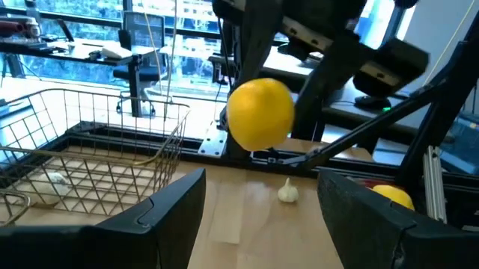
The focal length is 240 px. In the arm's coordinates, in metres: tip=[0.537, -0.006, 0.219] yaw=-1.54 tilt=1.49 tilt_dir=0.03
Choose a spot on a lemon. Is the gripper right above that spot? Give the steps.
Lemon: at (260, 114)
Going straight down, the gripper lands: below the image
Offset right in the image ≈ 0.000 m
Offset up in the image ≈ 0.058 m
Image right, in the arm's axes = (cos(yaw), sin(yaw)) = (cos(-1.54), sin(-1.54)) = (0.031, -1.000)
Image up, in the arm's axes = (-sin(yaw), cos(yaw)) = (1.000, 0.031)
Move = offset right × image right + offset up × image up = 0.000 × (0.031, -1.000) + 0.058 × (1.000, 0.031) = (0.058, 0.002) m
New position = tip + move = (0.537, -0.006) + (0.058, 0.002) = (0.595, -0.004) m
Distance to move = √(0.058² + 0.002²) = 0.058 m
Lined up (within 0.02 m)? 0.058 ≥ 0.02, so no
